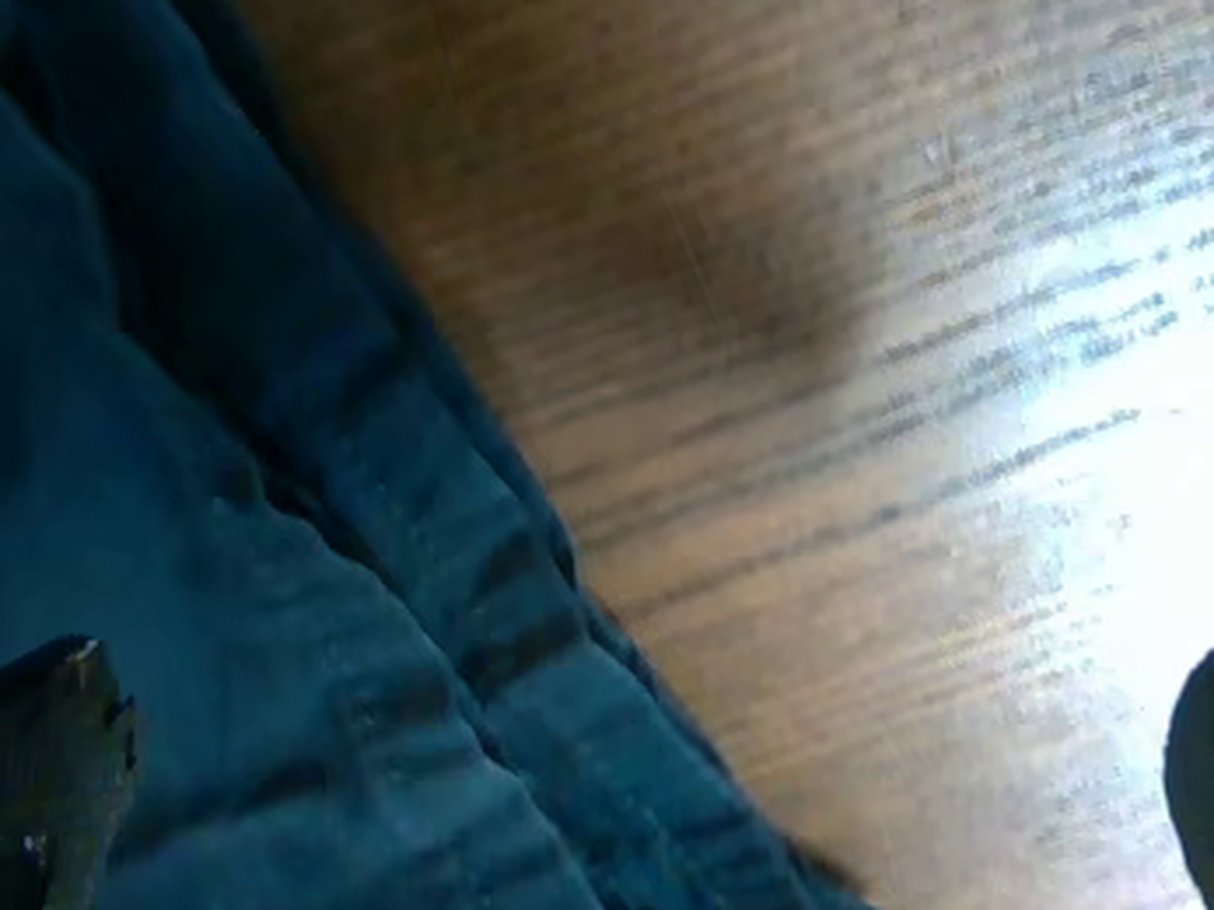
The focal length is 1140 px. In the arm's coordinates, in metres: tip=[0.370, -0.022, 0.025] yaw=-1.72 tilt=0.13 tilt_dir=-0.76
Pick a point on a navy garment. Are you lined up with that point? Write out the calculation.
Navy garment: at (1, 379)
Where the gripper would land: (626, 501)
Error right in the picture ~ -0.063 m
Error up in the picture ~ 0.018 m
Picture right, in the arm's axes = (cos(yaw), sin(yaw)) = (cos(-1.72), sin(-1.72)) = (-0.149, -0.989)
Picture up, in the arm's axes = (-sin(yaw), cos(yaw)) = (0.989, -0.149)
Move = error right * picture right + error up * picture up = -0.063 * (-0.149, -0.989) + 0.018 * (0.989, -0.149) = (0.027, 0.060) m
Goal = tip + move = (0.370, -0.022) + (0.027, 0.060) = (0.397, 0.038) m
Length of the move = sqrt(0.027**2 + 0.060**2) = 0.066 m
Lined up (within 0.02 m)? 0.066 >= 0.02, so no
